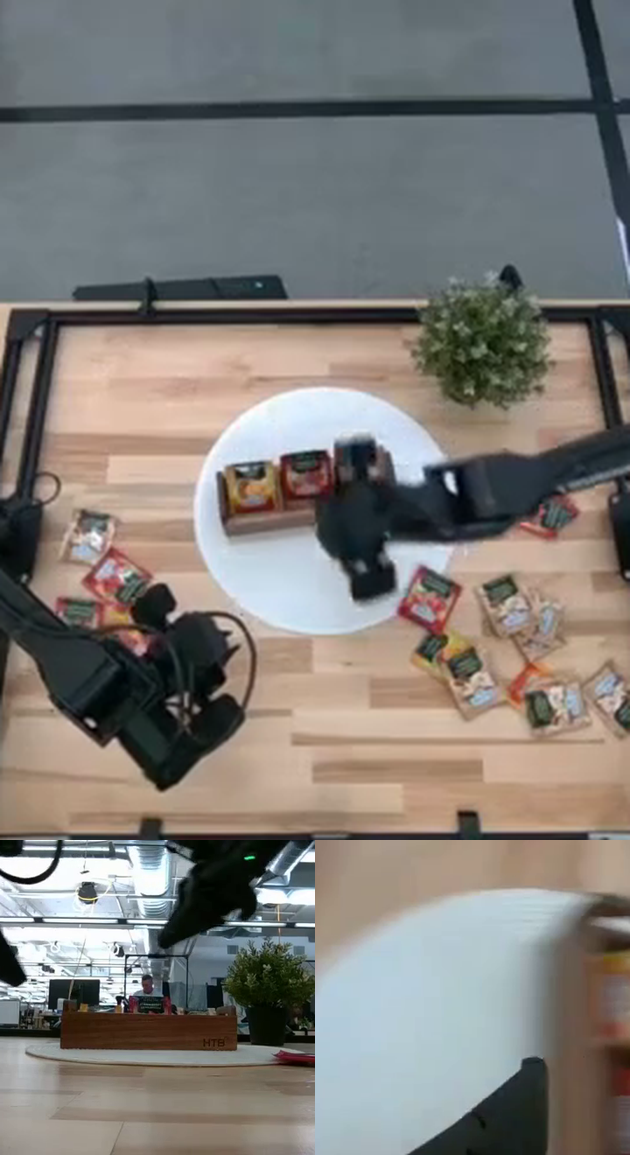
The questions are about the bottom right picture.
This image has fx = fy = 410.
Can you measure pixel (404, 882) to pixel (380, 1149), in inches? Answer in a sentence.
In the real scene, pixel (404, 882) and pixel (380, 1149) are separated by 6.1 in, point to point.
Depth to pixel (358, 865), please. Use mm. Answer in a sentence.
Relative to the camera, pixel (358, 865) sits at a depth of 263 mm.
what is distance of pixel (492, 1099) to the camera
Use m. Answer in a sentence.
From the viewpoint of this photo, pixel (492, 1099) is 0.081 m away.
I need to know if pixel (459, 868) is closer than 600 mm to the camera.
Yes
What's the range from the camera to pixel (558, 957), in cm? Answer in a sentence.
The distance from the camera to pixel (558, 957) is 26.9 cm.
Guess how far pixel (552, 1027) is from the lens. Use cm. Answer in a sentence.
From the lens, pixel (552, 1027) is about 24.9 cm away.
